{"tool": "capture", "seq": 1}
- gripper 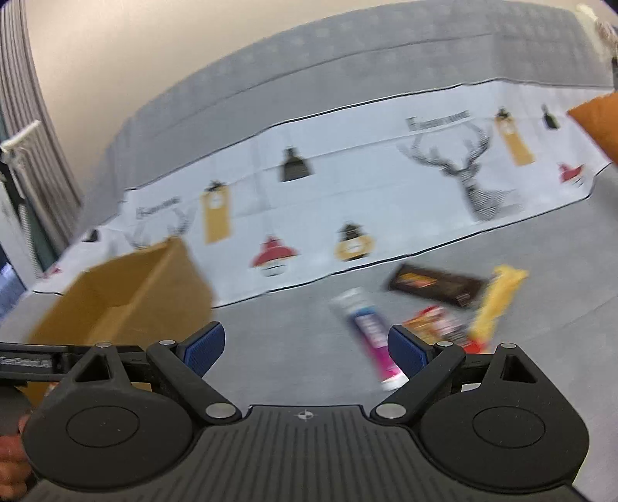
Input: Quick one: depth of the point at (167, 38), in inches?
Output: 23.2
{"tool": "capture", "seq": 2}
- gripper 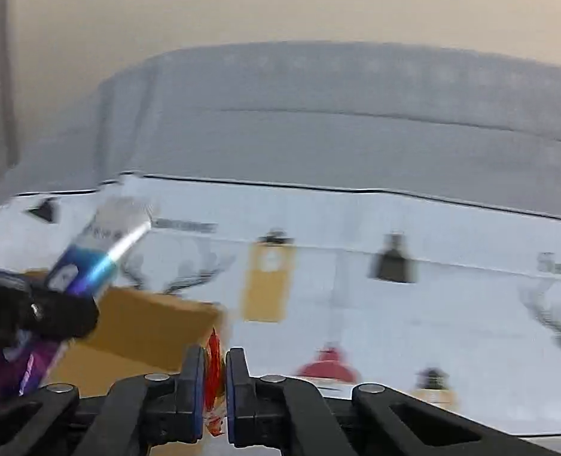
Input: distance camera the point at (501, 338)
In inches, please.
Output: 20.8
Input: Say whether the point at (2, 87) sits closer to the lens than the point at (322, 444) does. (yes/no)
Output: no
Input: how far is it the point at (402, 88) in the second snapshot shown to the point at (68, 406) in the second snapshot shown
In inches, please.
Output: 26.4
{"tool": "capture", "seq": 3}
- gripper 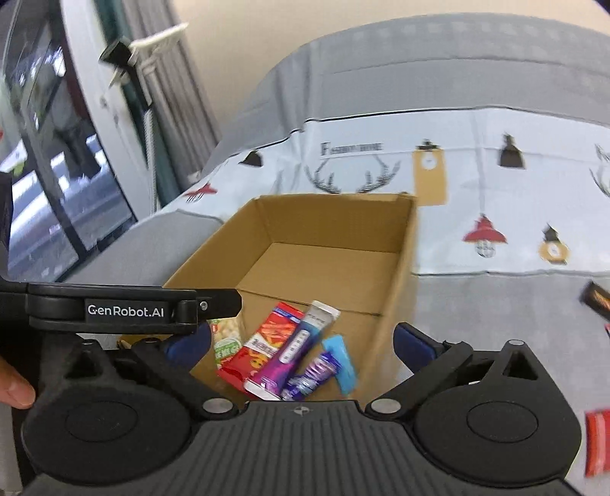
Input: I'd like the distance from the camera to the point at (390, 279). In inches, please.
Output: 15.6
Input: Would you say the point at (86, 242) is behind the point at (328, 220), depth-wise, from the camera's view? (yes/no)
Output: yes
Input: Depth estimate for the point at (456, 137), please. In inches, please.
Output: 17.3
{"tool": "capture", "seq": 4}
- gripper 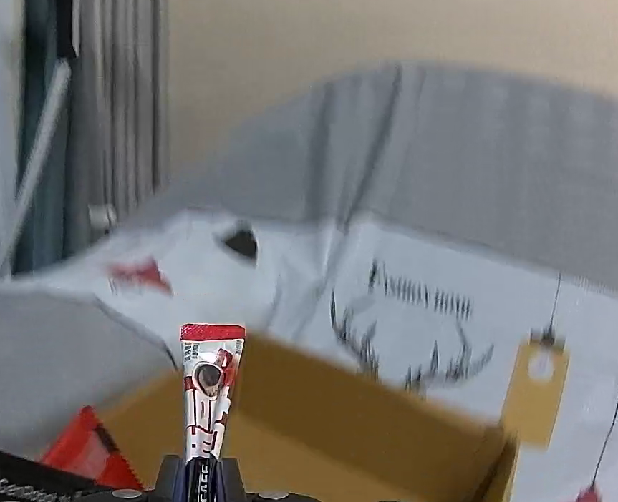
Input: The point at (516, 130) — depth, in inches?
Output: 25.3
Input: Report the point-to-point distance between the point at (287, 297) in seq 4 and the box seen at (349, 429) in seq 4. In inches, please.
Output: 7.4
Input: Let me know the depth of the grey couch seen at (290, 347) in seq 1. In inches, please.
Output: 13.3
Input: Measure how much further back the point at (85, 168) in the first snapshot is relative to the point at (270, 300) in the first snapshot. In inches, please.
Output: 16.7
